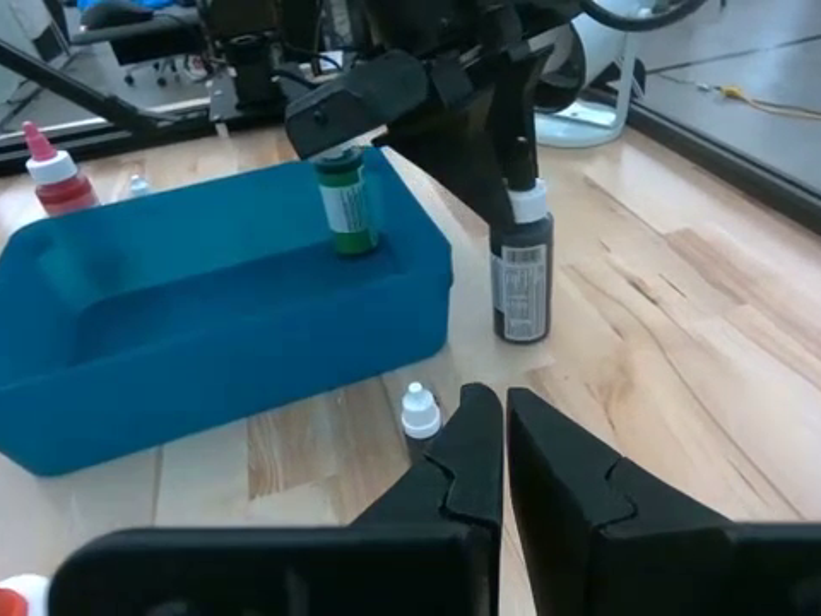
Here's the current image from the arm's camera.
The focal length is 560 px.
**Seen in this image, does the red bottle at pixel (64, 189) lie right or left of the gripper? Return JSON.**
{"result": "left"}

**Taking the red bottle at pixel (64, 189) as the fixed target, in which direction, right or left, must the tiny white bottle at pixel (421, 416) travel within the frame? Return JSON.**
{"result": "left"}

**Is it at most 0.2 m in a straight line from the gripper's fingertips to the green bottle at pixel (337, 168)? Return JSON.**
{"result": false}

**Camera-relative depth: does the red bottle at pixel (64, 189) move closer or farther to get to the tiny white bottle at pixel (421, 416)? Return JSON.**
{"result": "closer"}

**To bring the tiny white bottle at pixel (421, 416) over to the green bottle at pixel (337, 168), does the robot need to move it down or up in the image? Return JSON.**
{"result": "up"}

